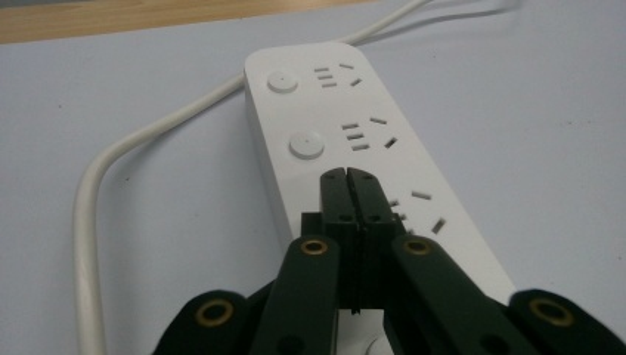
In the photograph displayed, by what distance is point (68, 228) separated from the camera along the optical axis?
0.455ft

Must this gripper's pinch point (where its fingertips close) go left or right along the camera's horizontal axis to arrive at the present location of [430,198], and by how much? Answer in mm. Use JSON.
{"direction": "right", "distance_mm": 36}

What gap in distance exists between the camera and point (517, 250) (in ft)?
0.492

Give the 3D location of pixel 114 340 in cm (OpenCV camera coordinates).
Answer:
(-7.2, 5.9, 11.5)

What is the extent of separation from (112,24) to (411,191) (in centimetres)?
28.6

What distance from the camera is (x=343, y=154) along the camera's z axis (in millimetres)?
135

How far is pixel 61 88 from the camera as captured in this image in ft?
0.621

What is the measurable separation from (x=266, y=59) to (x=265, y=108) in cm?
3.8

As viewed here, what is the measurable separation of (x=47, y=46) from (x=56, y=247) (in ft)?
0.509

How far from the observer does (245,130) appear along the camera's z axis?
0.179 metres

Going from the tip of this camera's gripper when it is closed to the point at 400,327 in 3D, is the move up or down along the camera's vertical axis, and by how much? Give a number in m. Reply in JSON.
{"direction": "down", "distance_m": 0.025}

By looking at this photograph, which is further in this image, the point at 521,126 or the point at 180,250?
the point at 521,126

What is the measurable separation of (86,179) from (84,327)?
0.058 meters

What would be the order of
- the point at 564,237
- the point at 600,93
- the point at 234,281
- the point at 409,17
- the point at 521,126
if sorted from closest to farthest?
1. the point at 234,281
2. the point at 564,237
3. the point at 521,126
4. the point at 600,93
5. the point at 409,17

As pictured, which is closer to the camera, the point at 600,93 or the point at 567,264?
the point at 567,264

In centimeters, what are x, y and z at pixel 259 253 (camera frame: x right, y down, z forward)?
(-2.3, 3.3, 13.8)

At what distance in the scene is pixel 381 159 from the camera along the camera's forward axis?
0.135m

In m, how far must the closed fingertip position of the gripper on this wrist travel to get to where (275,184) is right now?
0.030

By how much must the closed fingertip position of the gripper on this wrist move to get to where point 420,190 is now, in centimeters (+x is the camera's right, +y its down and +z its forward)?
(3.3, -0.3, 1.4)

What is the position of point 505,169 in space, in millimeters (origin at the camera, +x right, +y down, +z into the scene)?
(108, -5, 179)

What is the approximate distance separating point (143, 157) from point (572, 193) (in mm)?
229

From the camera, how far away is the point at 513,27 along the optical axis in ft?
0.905

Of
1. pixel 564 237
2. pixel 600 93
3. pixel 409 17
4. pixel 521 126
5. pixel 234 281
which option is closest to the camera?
pixel 234 281

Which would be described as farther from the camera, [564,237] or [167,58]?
[167,58]

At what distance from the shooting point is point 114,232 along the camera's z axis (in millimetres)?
139

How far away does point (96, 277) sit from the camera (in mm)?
106
